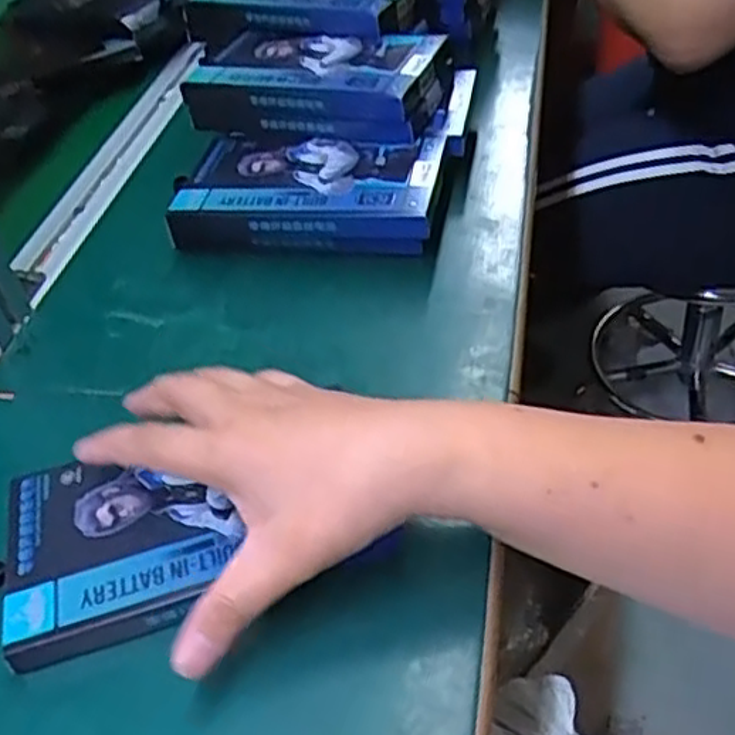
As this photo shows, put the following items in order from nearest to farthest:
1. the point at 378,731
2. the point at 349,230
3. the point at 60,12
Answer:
the point at 378,731, the point at 349,230, the point at 60,12

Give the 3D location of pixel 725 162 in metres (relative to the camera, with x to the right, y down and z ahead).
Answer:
(0.381, -0.218, 0.898)

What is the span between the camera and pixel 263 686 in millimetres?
328

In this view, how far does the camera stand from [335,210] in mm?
507

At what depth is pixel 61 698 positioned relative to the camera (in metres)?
0.34

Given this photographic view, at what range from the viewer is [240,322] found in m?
0.50

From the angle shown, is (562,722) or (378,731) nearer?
(378,731)

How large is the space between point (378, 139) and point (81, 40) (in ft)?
1.20

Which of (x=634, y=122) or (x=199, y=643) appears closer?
(x=199, y=643)

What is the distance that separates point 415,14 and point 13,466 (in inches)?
17.81

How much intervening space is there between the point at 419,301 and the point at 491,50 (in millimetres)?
339

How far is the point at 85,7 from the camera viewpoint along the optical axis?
0.80m

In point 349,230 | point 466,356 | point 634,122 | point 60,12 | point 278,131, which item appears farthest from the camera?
point 634,122

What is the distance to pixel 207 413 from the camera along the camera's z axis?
362 mm

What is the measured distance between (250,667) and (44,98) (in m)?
0.58

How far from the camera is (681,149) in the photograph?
90.9 centimetres

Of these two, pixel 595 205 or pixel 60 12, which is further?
pixel 595 205

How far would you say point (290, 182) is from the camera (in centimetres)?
53.9

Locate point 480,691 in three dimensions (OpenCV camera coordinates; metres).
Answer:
(0.043, 0.123, 0.322)

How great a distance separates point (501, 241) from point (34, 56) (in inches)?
19.27

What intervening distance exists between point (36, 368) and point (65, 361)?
0.02 metres

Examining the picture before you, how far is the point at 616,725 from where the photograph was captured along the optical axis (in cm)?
100.8

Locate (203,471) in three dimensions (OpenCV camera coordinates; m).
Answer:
(-0.065, 0.042, 0.341)
